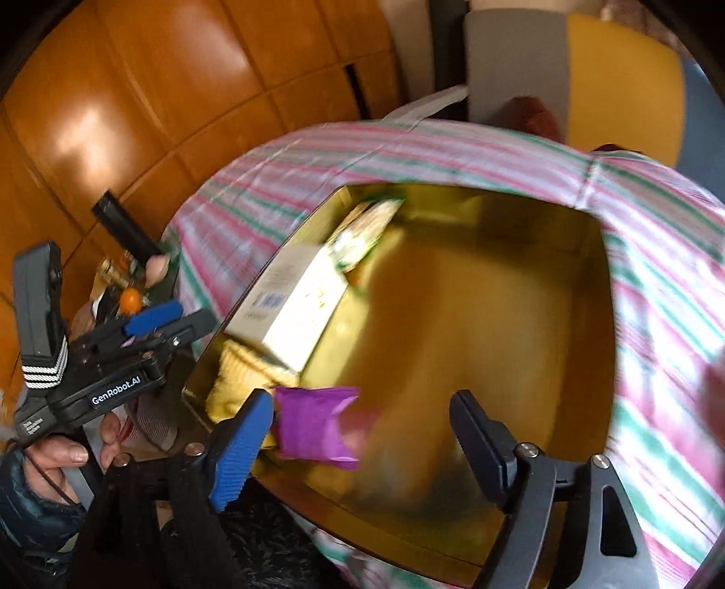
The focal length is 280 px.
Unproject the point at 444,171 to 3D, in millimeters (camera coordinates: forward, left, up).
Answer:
(350, -121, 209)

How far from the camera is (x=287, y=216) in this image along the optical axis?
1.317 feet

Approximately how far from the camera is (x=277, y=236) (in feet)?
1.231

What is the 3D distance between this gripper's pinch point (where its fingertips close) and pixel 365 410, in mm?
76

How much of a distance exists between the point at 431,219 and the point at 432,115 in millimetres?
644

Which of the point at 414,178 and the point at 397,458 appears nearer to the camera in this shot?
the point at 397,458

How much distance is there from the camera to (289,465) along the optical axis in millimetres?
188

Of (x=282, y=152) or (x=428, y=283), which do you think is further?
(x=282, y=152)

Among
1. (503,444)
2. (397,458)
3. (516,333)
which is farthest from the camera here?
(516,333)

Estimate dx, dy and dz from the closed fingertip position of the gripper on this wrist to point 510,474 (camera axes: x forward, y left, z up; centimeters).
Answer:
(-6.0, -4.6, -1.3)

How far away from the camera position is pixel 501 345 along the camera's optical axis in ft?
0.638

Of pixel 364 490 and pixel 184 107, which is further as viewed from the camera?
pixel 184 107

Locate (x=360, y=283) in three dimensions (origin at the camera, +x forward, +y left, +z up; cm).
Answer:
(26.4, 0.0, 3.2)

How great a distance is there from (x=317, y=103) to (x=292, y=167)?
1.890ft

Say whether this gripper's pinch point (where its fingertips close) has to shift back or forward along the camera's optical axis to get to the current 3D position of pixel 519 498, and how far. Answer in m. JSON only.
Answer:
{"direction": "back", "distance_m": 0.072}

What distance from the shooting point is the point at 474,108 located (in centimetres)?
72.0

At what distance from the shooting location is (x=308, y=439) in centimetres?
16.7

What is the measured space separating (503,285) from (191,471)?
0.245 metres

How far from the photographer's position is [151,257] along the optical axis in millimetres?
459

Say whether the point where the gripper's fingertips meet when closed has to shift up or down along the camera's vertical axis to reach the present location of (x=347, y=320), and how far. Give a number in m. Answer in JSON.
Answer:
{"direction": "up", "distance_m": 0.034}

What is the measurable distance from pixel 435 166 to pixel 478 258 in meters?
0.212

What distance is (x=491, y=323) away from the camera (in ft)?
0.678

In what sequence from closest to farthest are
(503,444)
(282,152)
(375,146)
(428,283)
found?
1. (503,444)
2. (428,283)
3. (375,146)
4. (282,152)

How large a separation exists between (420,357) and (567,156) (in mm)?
417

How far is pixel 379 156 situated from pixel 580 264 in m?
0.378

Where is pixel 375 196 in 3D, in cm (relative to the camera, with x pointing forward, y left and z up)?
(27.2, -1.5, 12.5)

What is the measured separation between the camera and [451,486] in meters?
0.149
